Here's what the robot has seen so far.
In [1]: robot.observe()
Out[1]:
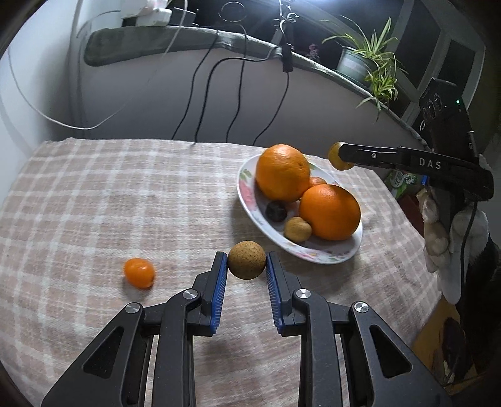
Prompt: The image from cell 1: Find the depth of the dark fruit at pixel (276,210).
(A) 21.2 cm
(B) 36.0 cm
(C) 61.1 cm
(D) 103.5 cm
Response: (A)

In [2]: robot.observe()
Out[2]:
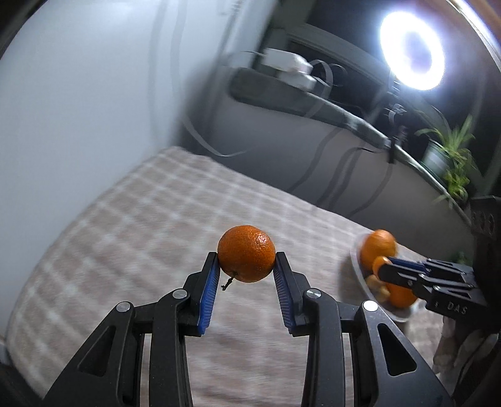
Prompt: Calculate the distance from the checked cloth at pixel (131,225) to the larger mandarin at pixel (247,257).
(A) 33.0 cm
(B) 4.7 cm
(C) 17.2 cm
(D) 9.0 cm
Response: (C)

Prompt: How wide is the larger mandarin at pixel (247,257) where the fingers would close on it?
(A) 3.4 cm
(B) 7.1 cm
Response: (A)

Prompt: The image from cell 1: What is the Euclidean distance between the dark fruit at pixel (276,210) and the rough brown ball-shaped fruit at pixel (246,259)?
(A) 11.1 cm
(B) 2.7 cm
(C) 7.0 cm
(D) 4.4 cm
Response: (A)

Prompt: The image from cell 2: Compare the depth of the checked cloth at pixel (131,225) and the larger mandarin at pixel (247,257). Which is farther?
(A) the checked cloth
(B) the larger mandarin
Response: (A)

